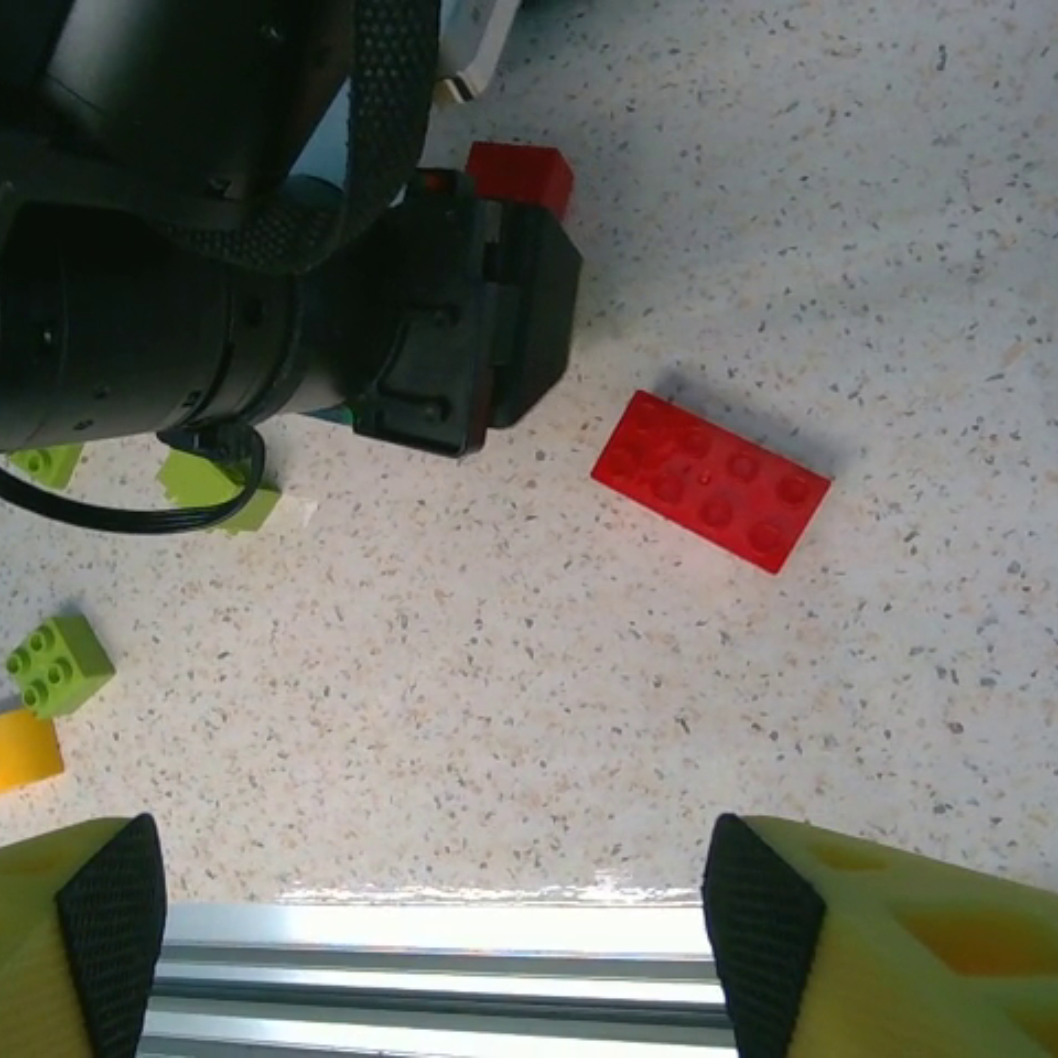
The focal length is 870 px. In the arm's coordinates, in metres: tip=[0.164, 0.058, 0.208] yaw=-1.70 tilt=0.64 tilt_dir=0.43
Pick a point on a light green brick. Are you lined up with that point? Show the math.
Light green brick: at (199, 483)
Where the gripper would land if lowered vertically: (662, 683)
Offset right in the picture ~ -0.157 m
Offset up in the picture ~ 0.071 m
Picture right, in the arm's axes = (cos(yaw), sin(yaw)) = (cos(-1.70), sin(-1.70)) = (-0.129, -0.992)
Picture up, in the arm's axes = (-sin(yaw), cos(yaw)) = (0.992, -0.129)
Move = offset right * picture right + offset up * picture up = -0.157 * (-0.129, -0.992) + 0.071 * (0.992, -0.129) = (0.091, 0.147) m
New position = tip + move = (0.164, 0.058) + (0.091, 0.147) = (0.255, 0.205) m
Distance to move = sqrt(0.091**2 + 0.147**2) = 0.173 m
Lined up (within 0.02 m)? 0.173 >= 0.02, so no
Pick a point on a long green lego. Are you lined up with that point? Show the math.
Long green lego: at (60, 666)
Where the gripper would land if lowered vertically: (662, 683)
Offset right in the picture ~ -0.231 m
Offset up in the picture ~ 0.003 m
Picture right, in the arm's axes = (cos(yaw), sin(yaw)) = (cos(-1.70), sin(-1.70)) = (-0.129, -0.992)
Picture up, in the arm's axes = (-sin(yaw), cos(yaw)) = (0.992, -0.129)
Move = offset right * picture right + offset up * picture up = -0.231 * (-0.129, -0.992) + 0.003 * (0.992, -0.129) = (0.033, 0.229) m
New position = tip + move = (0.164, 0.058) + (0.033, 0.229) = (0.197, 0.287) m
Distance to move = sqrt(0.033**2 + 0.229**2) = 0.231 m
Lined up (within 0.02 m)? 0.231 >= 0.02, so no
